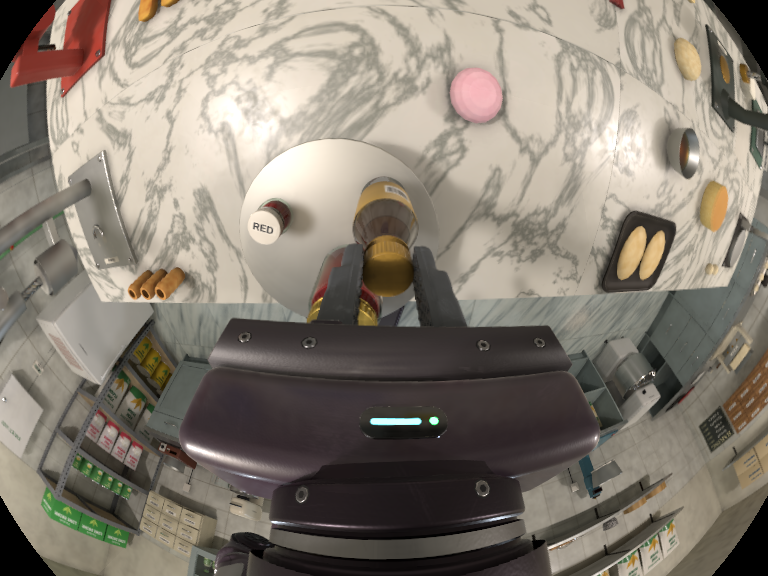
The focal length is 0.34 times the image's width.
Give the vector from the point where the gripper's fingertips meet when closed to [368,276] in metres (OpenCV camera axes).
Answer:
(-0.011, 0.011, -0.011)

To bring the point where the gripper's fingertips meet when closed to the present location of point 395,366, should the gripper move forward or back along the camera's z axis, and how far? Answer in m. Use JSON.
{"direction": "back", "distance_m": 0.097}

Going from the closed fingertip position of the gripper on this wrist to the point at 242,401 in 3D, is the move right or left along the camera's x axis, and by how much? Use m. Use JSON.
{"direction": "left", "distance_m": 0.036}

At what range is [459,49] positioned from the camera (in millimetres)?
248

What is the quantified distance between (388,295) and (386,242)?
3.2cm

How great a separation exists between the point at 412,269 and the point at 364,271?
0.090ft

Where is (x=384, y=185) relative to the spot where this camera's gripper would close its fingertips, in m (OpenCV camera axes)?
(-0.002, -0.078, 0.071)

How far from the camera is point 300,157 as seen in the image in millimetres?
264

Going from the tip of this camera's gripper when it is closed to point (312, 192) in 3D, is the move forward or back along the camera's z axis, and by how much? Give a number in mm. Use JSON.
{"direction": "forward", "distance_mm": 126}

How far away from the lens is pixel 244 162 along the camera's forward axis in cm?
33.8

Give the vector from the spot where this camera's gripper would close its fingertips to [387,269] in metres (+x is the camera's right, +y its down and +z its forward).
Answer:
(0.000, 0.008, -0.013)

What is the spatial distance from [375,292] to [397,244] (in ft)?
0.104

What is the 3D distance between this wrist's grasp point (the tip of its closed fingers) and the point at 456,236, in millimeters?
288

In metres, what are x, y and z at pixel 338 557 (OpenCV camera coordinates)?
(-0.007, 0.041, 0.025)

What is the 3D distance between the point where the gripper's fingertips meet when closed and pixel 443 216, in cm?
27.0

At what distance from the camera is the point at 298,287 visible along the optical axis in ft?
1.199

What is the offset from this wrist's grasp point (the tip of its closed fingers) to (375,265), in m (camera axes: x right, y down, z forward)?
(-0.007, 0.005, -0.015)

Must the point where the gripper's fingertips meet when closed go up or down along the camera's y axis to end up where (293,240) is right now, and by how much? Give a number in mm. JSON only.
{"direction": "up", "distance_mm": 43}

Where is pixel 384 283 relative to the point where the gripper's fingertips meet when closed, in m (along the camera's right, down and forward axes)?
(-0.002, 0.015, -0.008)

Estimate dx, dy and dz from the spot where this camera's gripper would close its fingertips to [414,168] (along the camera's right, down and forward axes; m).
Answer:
(0.042, -0.156, 0.192)
